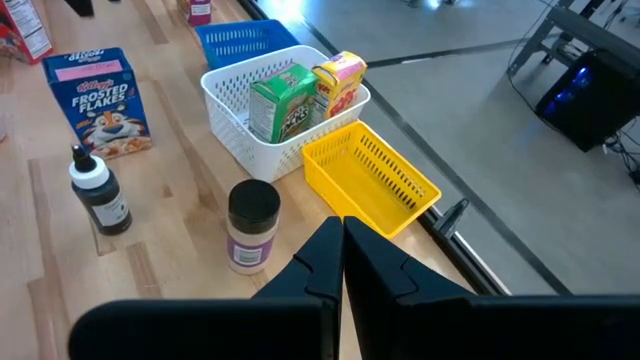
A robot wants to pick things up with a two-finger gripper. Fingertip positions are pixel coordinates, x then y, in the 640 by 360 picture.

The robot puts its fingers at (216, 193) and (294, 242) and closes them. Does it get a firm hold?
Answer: Yes

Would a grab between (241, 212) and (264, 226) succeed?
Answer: No

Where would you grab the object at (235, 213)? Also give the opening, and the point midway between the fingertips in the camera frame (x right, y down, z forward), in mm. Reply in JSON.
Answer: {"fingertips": [[216, 215], [288, 221]], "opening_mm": 65, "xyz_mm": [-58, 35, 300]}

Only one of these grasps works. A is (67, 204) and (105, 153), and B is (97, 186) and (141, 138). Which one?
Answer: A

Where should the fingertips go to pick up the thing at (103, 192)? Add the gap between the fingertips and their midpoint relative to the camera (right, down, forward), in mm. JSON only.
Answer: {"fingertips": [[60, 191], [123, 168]], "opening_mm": 51, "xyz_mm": [-199, -1, 287]}

